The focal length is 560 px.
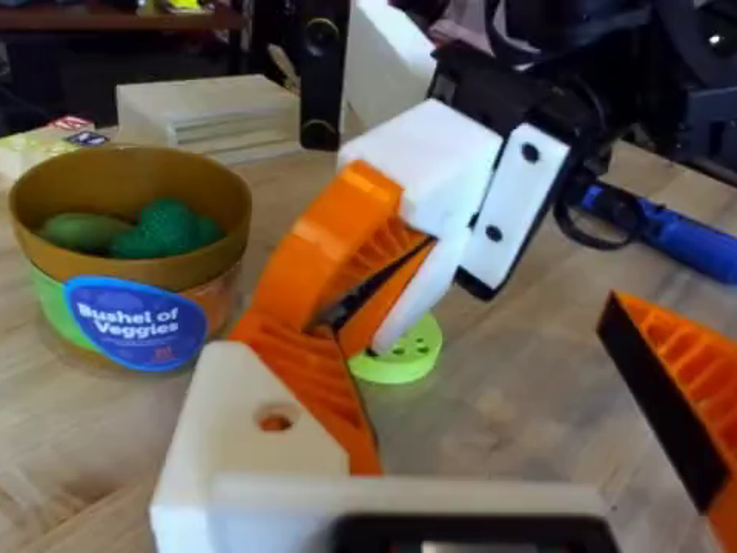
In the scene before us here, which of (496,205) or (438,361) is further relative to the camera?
(438,361)

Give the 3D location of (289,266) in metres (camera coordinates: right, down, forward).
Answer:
(-0.021, -0.003, 0.148)

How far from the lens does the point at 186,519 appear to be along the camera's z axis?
92 millimetres

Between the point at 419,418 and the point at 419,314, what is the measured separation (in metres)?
0.15

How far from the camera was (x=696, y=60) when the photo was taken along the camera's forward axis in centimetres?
25.5

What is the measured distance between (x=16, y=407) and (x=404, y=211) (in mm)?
281

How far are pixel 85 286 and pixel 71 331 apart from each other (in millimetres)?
49

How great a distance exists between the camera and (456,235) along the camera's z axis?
22.0cm

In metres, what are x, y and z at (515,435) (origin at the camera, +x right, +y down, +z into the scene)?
(0.097, 0.106, 0.375)

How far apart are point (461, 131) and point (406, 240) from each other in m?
0.04

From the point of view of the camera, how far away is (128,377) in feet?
1.15

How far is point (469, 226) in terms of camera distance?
0.23 meters

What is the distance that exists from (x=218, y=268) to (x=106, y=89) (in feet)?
9.26

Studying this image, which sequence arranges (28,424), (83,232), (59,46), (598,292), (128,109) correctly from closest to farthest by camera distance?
(28,424) < (83,232) < (598,292) < (128,109) < (59,46)

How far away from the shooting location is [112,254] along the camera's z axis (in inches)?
12.38

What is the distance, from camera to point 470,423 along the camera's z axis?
376mm

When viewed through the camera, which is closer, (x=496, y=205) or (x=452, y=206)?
(x=452, y=206)

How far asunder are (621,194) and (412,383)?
413 millimetres

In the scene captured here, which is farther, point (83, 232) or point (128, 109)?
point (128, 109)

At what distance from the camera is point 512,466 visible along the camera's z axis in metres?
0.35

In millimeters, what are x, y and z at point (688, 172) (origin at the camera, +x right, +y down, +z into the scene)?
(492, -159, 884)

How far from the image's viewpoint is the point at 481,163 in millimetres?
190

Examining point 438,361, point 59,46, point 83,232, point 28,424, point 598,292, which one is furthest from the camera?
point 59,46
